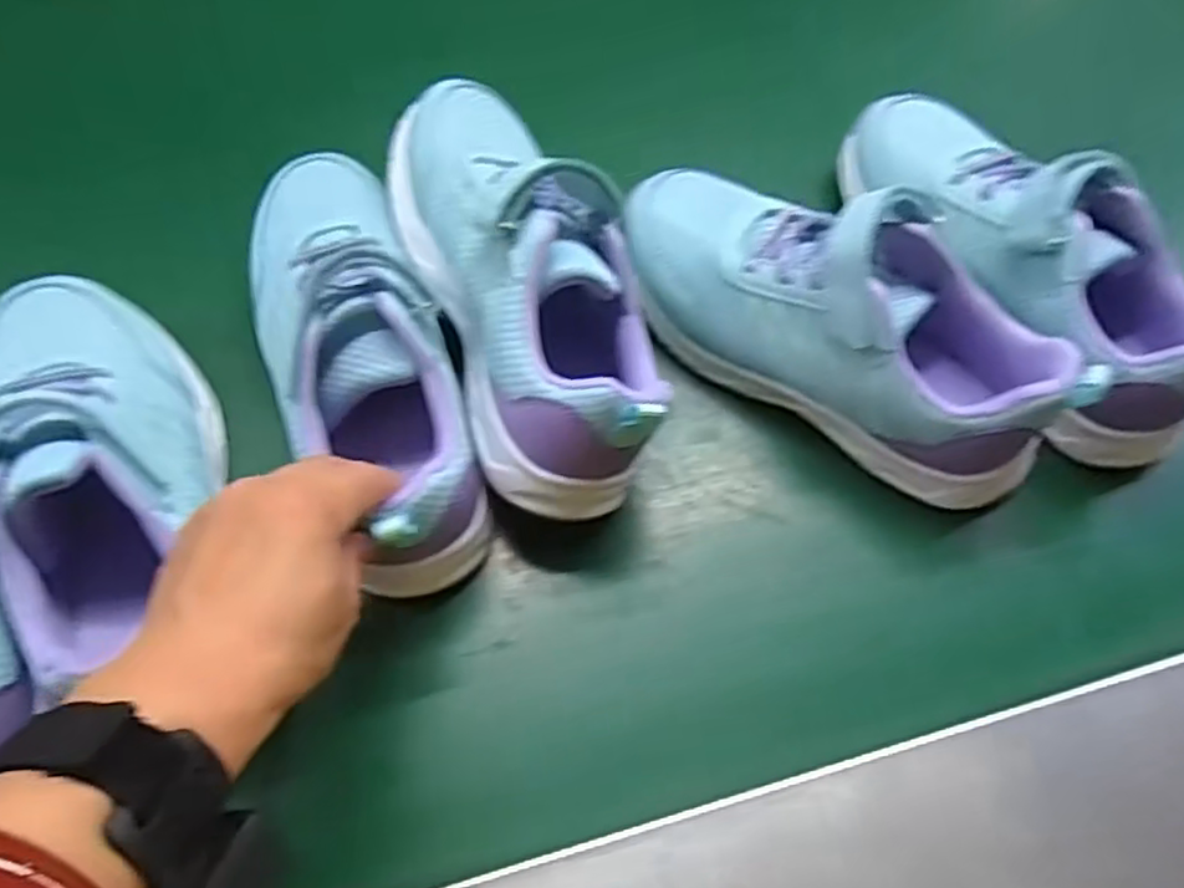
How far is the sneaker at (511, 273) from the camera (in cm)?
39.1
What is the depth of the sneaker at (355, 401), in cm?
39.3
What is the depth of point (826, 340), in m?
0.370
